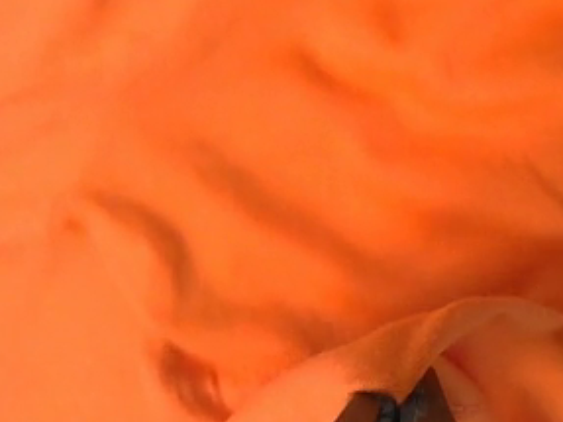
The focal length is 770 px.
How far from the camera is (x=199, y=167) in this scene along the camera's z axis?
218 mm

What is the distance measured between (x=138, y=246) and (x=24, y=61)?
0.06 meters

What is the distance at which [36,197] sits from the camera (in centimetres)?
24.5

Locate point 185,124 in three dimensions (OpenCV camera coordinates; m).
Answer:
(-0.025, -0.023, 0.219)

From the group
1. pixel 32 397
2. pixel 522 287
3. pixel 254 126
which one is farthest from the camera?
pixel 32 397

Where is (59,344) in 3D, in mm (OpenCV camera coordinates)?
(-68, 42, 256)

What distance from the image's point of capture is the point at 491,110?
0.18 meters

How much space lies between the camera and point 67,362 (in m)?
0.26

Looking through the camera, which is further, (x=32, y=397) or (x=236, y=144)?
(x=32, y=397)

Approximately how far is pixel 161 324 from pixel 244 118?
63mm

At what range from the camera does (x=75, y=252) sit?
243 mm

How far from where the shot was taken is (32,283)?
0.836ft

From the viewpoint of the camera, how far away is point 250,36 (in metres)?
0.21

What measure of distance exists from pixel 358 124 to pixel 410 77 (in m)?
0.02

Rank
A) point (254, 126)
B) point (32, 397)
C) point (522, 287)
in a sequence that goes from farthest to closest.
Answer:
point (32, 397)
point (254, 126)
point (522, 287)

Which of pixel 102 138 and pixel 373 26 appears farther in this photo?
pixel 102 138

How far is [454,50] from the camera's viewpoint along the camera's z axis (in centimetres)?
18.3

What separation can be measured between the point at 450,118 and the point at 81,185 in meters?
0.11

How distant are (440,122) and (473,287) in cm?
4.3

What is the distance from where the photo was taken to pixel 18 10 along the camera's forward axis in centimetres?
23.3

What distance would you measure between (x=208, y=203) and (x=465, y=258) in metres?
0.07

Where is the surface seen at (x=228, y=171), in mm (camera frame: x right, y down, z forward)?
(-13, -10, 216)

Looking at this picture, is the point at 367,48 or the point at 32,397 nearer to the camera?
the point at 367,48
